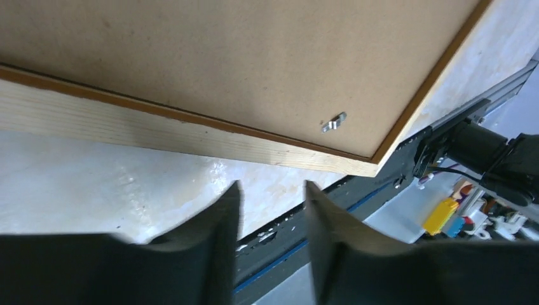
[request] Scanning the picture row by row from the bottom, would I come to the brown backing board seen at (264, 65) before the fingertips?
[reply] no
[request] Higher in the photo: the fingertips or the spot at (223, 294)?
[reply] the fingertips
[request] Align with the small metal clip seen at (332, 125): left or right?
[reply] right
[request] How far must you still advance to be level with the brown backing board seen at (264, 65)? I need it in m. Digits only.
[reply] 0.037
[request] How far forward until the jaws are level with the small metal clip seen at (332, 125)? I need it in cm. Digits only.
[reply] 6.1
